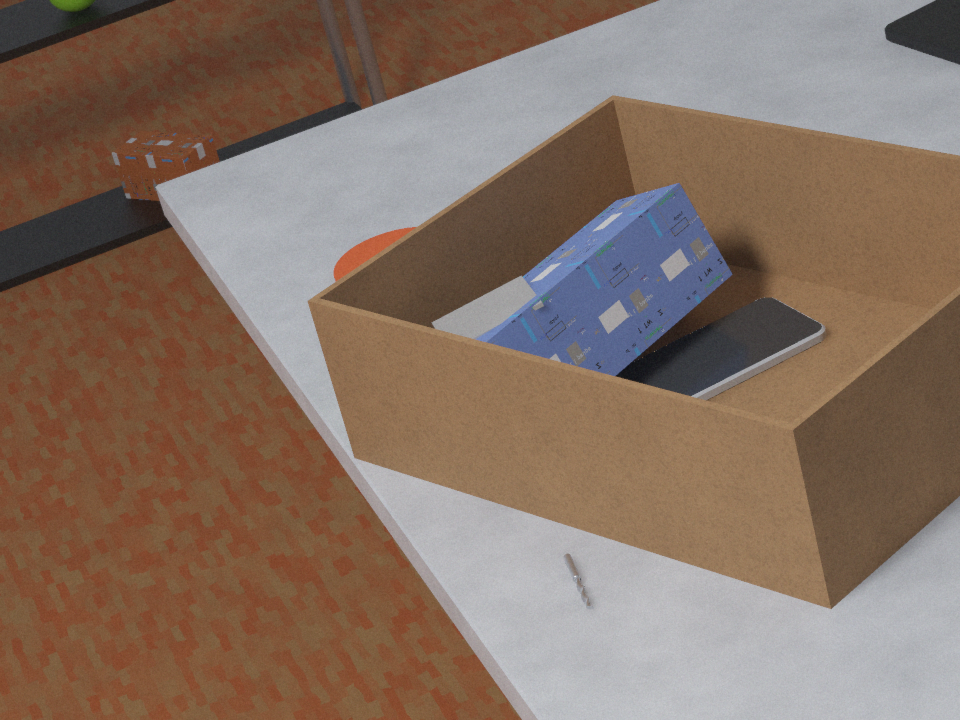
Compute the depth of the phone seen at (x=728, y=350) in camera coordinates. Tell me briefly. Answer: Close to 1.90 metres.
distance camera the point at (x=147, y=105)
Tell me briefly. Answer: About 4.26 metres.
What's the camera's distance to the tile seen at (x=488, y=310)? Tell me briefly. Answer: Somewhere near 1.87 metres.
